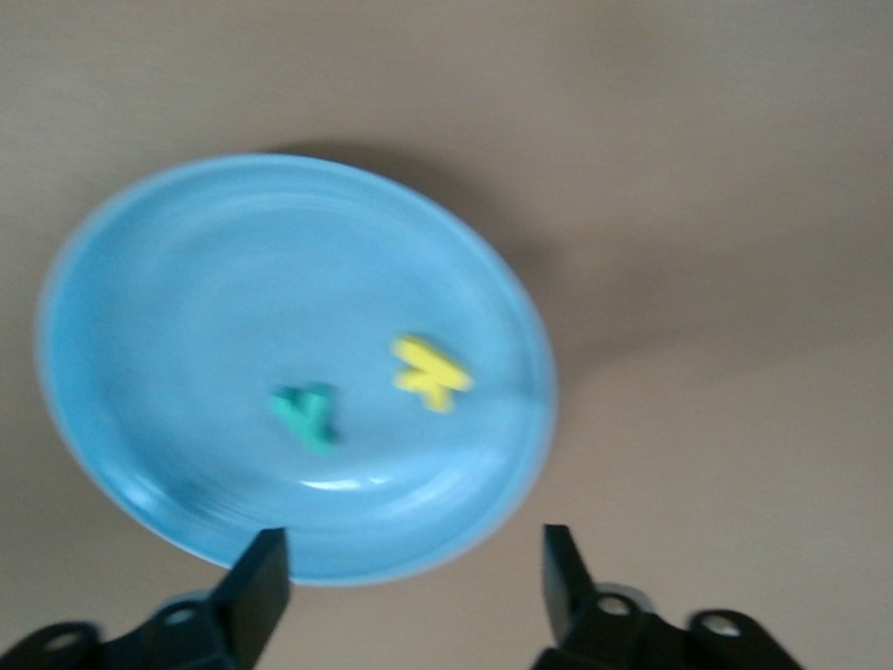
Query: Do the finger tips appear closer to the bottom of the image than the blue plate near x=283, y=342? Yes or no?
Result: yes
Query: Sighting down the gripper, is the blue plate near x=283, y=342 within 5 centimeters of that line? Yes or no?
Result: no
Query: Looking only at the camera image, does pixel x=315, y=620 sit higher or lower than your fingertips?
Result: lower
